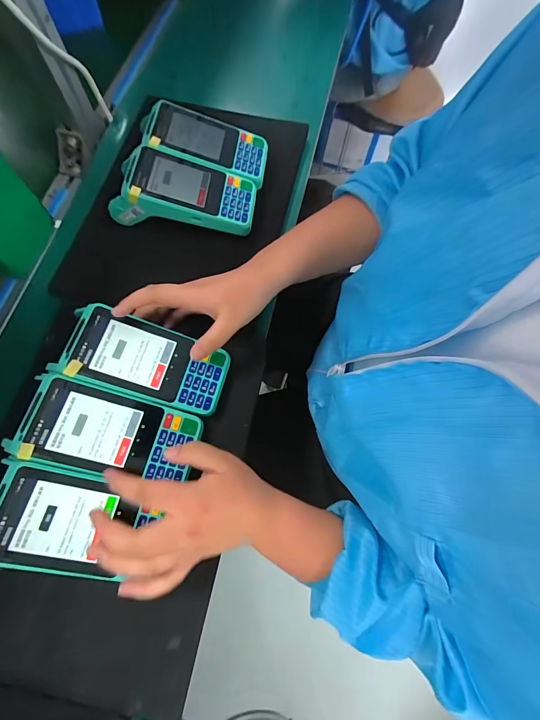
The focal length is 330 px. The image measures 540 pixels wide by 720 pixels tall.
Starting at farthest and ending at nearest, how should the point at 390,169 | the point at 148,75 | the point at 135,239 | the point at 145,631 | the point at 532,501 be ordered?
the point at 148,75, the point at 135,239, the point at 390,169, the point at 145,631, the point at 532,501

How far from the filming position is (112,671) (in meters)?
0.28

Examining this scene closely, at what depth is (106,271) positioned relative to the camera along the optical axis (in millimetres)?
419

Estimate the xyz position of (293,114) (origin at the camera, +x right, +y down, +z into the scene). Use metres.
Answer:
(0.082, -0.863, 1.162)

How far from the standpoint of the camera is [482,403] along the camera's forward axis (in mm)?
169

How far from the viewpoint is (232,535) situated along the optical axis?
0.27 meters

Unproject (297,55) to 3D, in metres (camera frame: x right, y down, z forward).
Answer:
(0.080, -0.894, 0.970)

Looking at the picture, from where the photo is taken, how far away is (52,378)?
0.29 m

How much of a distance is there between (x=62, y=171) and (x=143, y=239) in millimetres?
169

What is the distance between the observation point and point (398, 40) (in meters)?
0.86

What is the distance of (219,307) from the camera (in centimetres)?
31.8

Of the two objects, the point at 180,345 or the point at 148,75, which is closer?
the point at 180,345

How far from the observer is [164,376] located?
32.7cm

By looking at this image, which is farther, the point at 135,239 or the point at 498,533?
the point at 135,239

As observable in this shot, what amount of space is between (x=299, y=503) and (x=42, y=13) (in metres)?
0.56

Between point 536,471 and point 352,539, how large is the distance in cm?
17.2

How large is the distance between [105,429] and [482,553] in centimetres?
29.1

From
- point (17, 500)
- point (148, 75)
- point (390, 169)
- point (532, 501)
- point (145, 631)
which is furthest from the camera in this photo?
point (148, 75)

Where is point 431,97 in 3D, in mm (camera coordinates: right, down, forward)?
(545, -885, 1116)

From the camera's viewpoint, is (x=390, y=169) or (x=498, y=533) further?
(x=390, y=169)

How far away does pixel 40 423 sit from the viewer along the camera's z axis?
0.937 ft

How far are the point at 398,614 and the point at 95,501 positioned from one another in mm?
265

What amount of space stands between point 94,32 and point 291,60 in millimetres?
598
